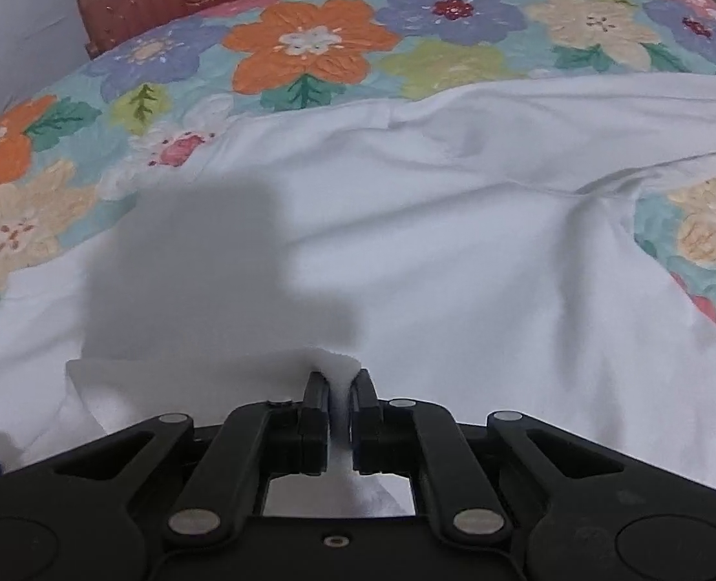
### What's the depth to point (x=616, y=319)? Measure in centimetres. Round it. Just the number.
24

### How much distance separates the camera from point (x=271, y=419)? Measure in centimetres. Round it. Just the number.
10

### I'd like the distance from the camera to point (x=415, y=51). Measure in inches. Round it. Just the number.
16

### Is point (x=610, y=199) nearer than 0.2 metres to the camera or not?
no

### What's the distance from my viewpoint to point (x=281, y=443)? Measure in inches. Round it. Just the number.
4

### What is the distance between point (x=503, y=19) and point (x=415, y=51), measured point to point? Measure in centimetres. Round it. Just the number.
13

